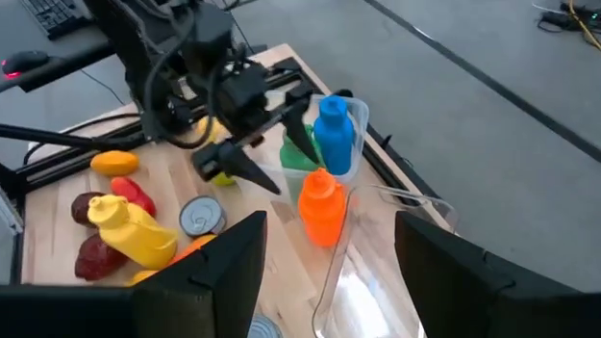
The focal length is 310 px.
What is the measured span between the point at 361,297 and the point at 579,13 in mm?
2851

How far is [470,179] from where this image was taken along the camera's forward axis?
1.578 meters

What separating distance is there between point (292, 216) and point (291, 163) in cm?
14.1

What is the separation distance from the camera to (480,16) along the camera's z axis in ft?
7.846

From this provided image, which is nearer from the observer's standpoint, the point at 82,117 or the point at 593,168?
the point at 593,168

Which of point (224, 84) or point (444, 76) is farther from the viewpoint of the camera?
point (444, 76)

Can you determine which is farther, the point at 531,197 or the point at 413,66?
the point at 413,66

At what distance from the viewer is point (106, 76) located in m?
2.346

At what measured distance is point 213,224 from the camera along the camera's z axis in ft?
1.949

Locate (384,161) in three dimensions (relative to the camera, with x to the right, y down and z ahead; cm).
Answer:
(17.8, -1.6, 66.3)

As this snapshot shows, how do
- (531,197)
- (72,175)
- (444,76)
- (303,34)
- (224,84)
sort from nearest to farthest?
(224,84) → (72,175) → (531,197) → (444,76) → (303,34)

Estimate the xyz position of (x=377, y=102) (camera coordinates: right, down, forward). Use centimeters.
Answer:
(48.8, -42.0, 197.3)

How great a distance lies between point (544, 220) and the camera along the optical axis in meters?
1.414

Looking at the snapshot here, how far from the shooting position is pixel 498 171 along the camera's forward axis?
1.586 meters

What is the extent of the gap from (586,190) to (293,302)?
1.676m

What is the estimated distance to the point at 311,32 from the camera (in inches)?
99.26

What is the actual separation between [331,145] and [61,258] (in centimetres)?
58.0

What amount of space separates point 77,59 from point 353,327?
1084 mm

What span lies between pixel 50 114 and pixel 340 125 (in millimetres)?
2468

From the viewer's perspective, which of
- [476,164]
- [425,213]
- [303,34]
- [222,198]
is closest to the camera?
[425,213]

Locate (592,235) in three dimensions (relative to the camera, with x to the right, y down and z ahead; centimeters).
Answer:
(127.9, 29.0, 135.1)

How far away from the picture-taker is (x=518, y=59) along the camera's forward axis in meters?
2.057

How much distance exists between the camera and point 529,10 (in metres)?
2.371
